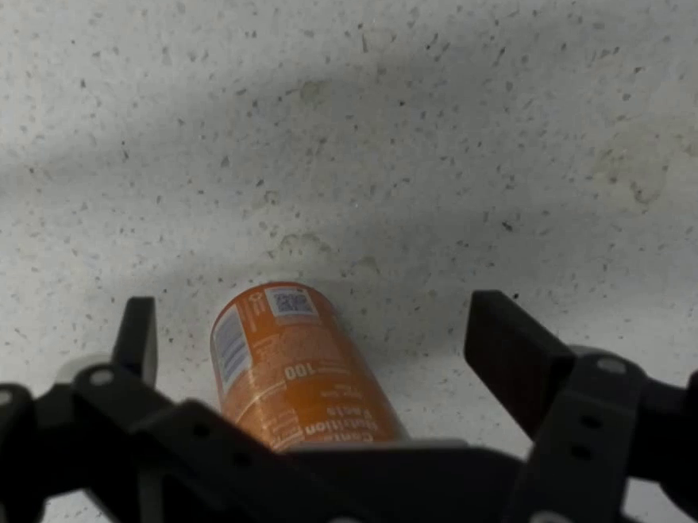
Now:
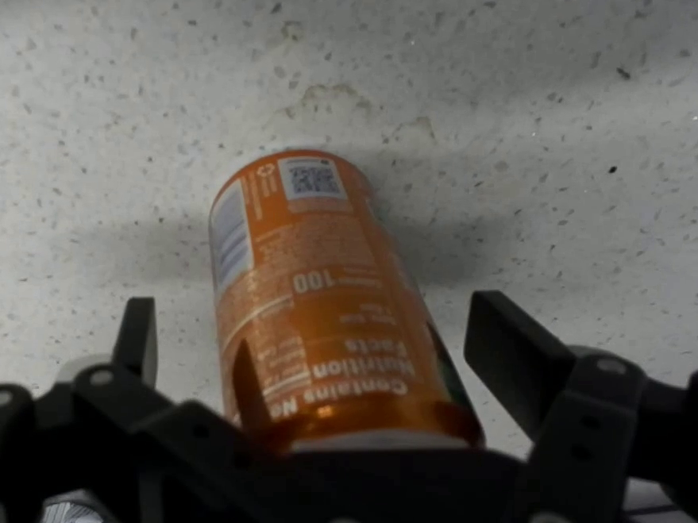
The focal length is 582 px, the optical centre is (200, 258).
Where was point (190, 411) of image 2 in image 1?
on the gripper
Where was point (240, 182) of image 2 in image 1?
[235, 306]
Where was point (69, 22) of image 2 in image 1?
[113, 192]
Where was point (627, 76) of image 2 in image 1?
[510, 228]
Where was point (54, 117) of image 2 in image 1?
[94, 258]
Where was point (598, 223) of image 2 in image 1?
hidden
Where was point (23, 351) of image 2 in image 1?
hidden
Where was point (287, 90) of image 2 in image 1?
[268, 238]
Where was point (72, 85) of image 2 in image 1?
[110, 235]
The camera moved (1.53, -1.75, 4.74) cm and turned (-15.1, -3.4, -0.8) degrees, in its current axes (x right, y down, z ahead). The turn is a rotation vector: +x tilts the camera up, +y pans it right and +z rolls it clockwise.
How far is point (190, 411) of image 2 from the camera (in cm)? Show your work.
Match in image 1: it moves with the camera, so can't triangulate
Depth by eye ≈ 9.7 cm
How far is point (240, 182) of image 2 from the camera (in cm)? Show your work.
Match in image 1: (235, 306)
Lens distortion: small
Without the rotation = (235, 306) rotated by (15.1, 3.4, 0.8) degrees = (271, 152)
Parallax in x = 271 - 240 = 31 px
Pixels from centre = 271 - 200 = 71 px
Depth = (focal length × move right - pixels from centre × move ahead) / parallax = (582 × 1.53 - 71 × 4.74) / 31 = (890.46 - 336.54) / 31 = 553.92 / 31 = 17.9 cm
